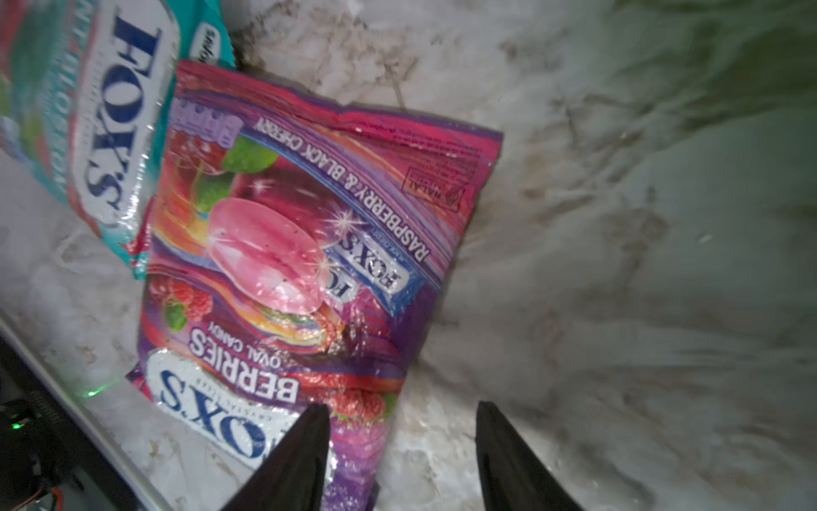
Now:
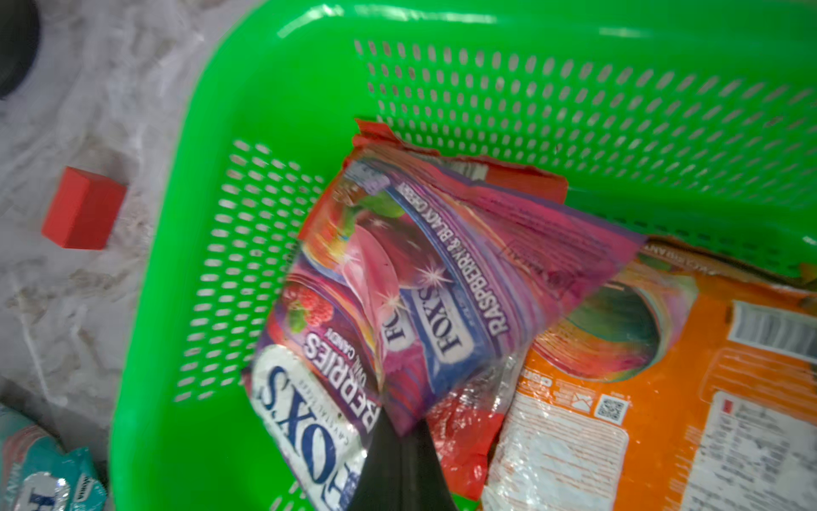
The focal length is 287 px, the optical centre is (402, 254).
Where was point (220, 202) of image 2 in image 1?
out of view
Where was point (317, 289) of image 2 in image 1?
moved
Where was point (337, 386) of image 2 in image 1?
moved
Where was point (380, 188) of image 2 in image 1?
moved
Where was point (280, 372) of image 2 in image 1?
moved
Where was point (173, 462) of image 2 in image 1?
out of view
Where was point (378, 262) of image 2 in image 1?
moved
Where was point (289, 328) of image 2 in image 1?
moved
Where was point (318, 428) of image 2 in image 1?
moved
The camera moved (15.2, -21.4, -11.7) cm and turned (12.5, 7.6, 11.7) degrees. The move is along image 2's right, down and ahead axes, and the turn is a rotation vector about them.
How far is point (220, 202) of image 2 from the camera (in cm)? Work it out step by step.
Match in image 1: out of view, so can't triangulate
Depth by eye ≈ 13.9 cm
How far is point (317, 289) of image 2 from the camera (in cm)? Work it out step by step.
Match in image 1: it moved, so can't triangulate
Depth by eye ≈ 13.3 cm
